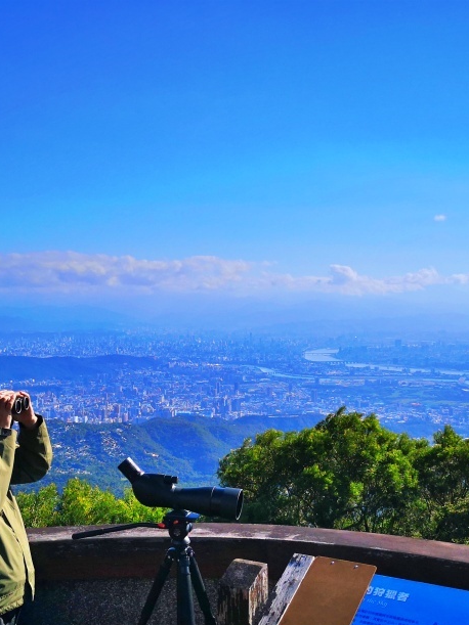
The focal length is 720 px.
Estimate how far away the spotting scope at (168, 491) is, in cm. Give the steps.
Edge pixels: (118, 469), (243, 503)
True size ≈ 39.9 cm
Apparent size = √((243 - 118)² + (503 - 469)²) = 130 px
Distance = focal length · true size / apparent size = 720 · 39.9 / 130 = 221.0 cm
